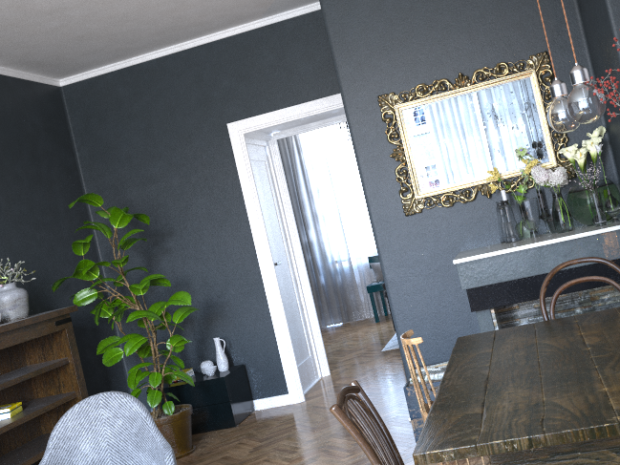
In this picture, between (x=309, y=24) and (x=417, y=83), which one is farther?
(x=309, y=24)

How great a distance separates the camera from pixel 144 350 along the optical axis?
593 cm

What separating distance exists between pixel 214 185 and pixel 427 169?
7.09 feet

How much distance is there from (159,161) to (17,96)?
47.0 inches

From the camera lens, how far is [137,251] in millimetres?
6983

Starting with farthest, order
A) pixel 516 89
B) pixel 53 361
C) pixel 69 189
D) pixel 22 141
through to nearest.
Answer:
1. pixel 69 189
2. pixel 22 141
3. pixel 53 361
4. pixel 516 89

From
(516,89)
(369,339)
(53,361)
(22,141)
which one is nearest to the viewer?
(516,89)

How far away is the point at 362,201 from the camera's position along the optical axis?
36.5 feet

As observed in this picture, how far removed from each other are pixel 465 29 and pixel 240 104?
217 cm

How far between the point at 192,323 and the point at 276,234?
1.06 meters

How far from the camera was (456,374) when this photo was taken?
9.34 ft

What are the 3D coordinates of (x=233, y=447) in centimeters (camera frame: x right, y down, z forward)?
(-51, 144, 570)

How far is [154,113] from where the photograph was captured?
6.88m

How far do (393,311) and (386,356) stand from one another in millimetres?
2644

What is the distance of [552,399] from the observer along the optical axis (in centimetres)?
226

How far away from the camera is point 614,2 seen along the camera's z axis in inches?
154

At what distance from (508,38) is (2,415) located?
12.4 ft

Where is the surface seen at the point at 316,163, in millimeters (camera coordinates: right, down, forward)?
(88, -912, 11221)

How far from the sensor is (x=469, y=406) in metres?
2.39

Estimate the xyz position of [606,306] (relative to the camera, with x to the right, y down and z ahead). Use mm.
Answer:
(1743, 433, 5008)

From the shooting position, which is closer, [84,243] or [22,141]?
[84,243]

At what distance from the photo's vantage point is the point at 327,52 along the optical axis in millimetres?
6509

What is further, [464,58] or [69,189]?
[69,189]
